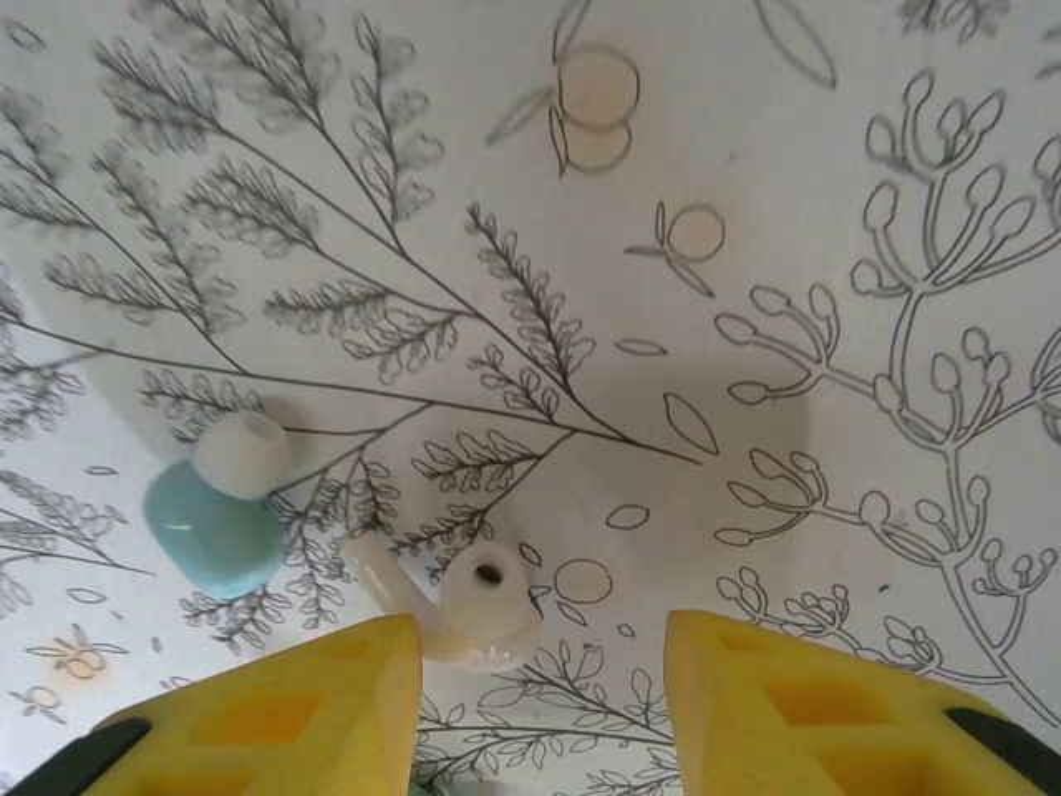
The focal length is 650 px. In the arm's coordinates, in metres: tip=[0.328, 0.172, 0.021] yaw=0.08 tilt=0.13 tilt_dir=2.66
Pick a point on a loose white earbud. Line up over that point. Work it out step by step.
Loose white earbud: pixel (466, 601)
Going straight down, the gripper lands at: (548, 609)
Error right in the picture ≈ -0.013 m
Error up in the picture ≈ 0.003 m
Picture right, in the arm's axes = (cos(yaw), sin(yaw)) = (cos(0.08), sin(0.08)) = (0.997, 0.080)
Picture up, in the arm's axes = (-sin(yaw), cos(yaw)) = (-0.080, 0.997)
Move = error right · picture right + error up · picture up = -0.013 · (0.997, 0.080) + 0.003 · (-0.080, 0.997) = (-0.013, 0.002) m
New position = tip + move = (0.328, 0.172) + (-0.013, 0.002) = (0.315, 0.174) m
Distance to move = √((-0.013)² + 0.002²) = 0.013 m
Lined up to begin with (within 0.02 m)? 0.013 < 0.02, so yes
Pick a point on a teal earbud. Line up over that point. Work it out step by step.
Teal earbud: pixel (213, 523)
Going straight down, the gripper lands at: (548, 609)
Error right in the picture ≈ -0.045 m
Error up in the picture ≈ 0.020 m
Picture right, in the arm's axes = (cos(yaw), sin(yaw)) = (cos(0.08), sin(0.08)) = (0.997, 0.080)
Picture up, in the arm's axes = (-sin(yaw), cos(yaw)) = (-0.080, 0.997)
Move = error right · picture right + error up · picture up = -0.045 · (0.997, 0.080) + 0.020 · (-0.080, 0.997) = (-0.046, 0.016) m
New position = tip + move = (0.328, 0.172) + (-0.046, 0.016) = (0.282, 0.188) m
Distance to move = √((-0.046)² + 0.016²) = 0.049 m
Lined up to begin with (within 0.02 m)? 0.049 ≥ 0.02, so no
